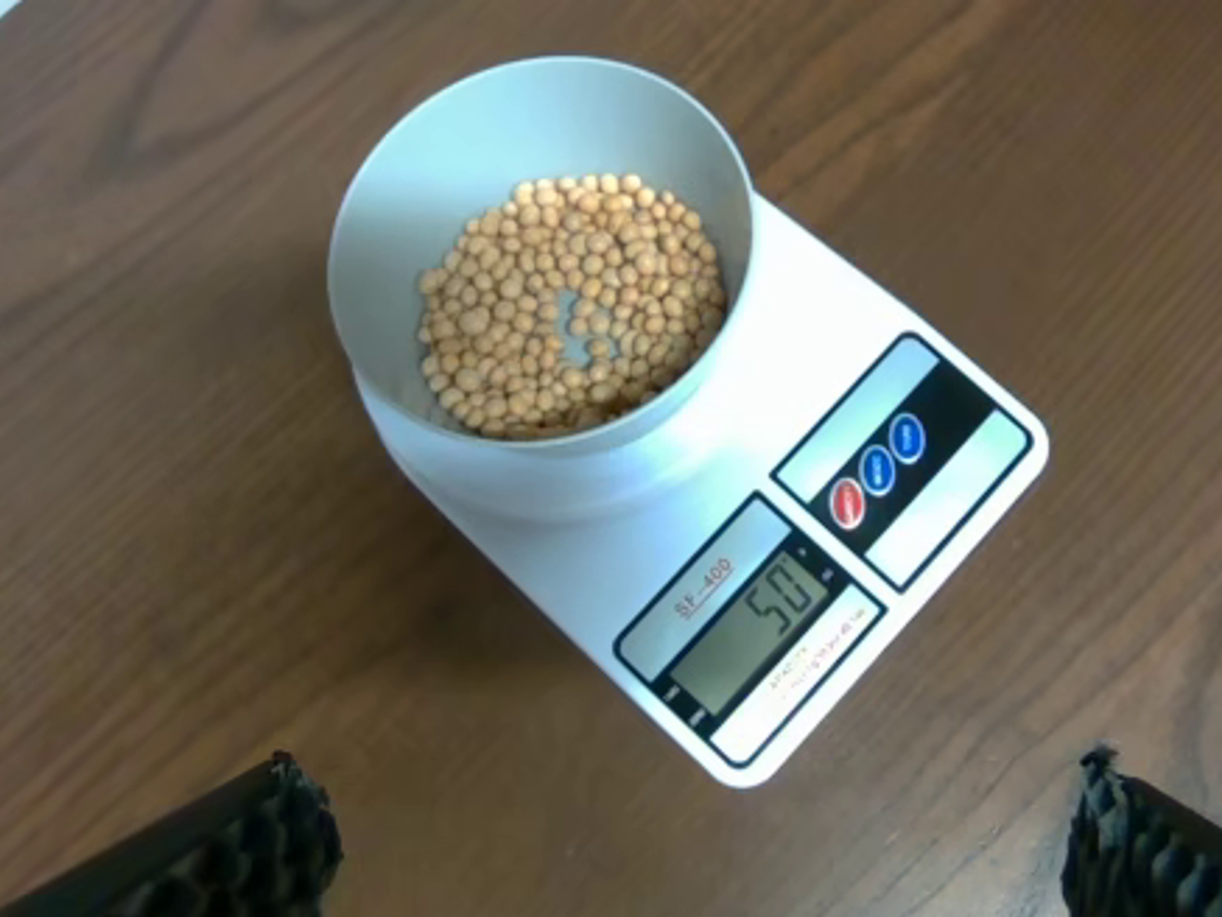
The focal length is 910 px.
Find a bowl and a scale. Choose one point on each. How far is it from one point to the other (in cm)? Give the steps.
Bowl: pixel (376, 211), depth: about 27.0 cm
Scale: pixel (826, 308), depth: about 30.1 cm
Difference across the image: about 14.0 cm
Depth difference = 30.1 - 27.0 = 3.1 cm
Distance = sqrt(difference across the image^2 + depth difference^2) = sqrt(14.0^2 + 3.1^2) = 14.3 cm
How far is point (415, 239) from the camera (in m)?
0.284
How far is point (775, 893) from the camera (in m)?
0.277
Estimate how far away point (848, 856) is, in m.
0.277
